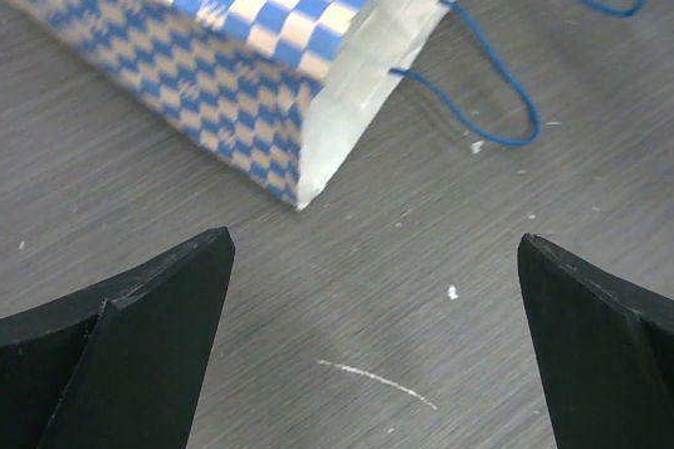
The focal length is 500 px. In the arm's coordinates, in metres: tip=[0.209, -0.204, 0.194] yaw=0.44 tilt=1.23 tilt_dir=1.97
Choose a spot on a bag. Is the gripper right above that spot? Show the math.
Bag: pixel (204, 18)
Spot straight below the gripper: (345, 303)
Offset right in the picture ≈ -0.068 m
Offset up in the picture ≈ 0.096 m
Picture right, in the arm's axes = (cos(yaw), sin(yaw)) = (cos(0.44), sin(0.44)) = (0.905, 0.426)
Picture up, in the arm's axes = (-sin(yaw), cos(yaw)) = (-0.426, 0.905)
Move = offset right × picture right + offset up × picture up = -0.068 × (0.905, 0.426) + 0.096 × (-0.426, 0.905) = (-0.102, 0.058) m
Target = tip + move = (0.209, -0.204) + (-0.102, 0.058) = (0.107, -0.146) m
Distance to move = √((-0.102)² + 0.058²) = 0.117 m
Lined up (within 0.02 m)? 0.117 ≥ 0.02, so no
